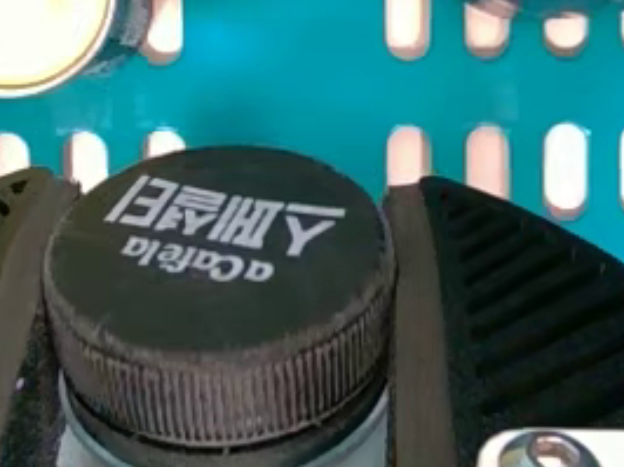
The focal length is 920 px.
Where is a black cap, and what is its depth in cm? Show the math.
Position in the image: (216, 282)
Edge pixels: (50, 314), (390, 314)
Apparent size = 390 - 50 = 340 px
Real size: about 3.7 cm
Distance from the camera = focal length * real size / apparent size = 920 * 3.7 / 340 = 10.0 cm
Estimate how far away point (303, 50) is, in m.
0.210
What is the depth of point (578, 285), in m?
0.100
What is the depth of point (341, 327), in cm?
9.5
